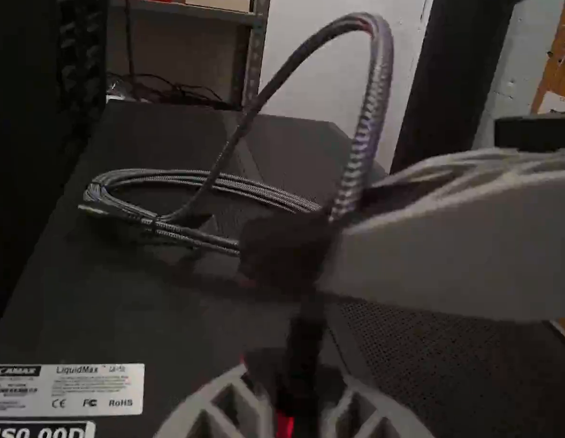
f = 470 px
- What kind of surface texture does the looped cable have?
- It has a woven, braided texture.
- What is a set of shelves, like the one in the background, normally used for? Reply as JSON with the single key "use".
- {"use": "storing things"}
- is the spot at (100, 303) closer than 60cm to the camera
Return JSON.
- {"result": true}
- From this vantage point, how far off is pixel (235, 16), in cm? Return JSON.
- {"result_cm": 132}
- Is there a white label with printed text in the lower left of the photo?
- Yes, there is.
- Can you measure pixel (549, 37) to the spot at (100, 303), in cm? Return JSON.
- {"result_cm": 158}
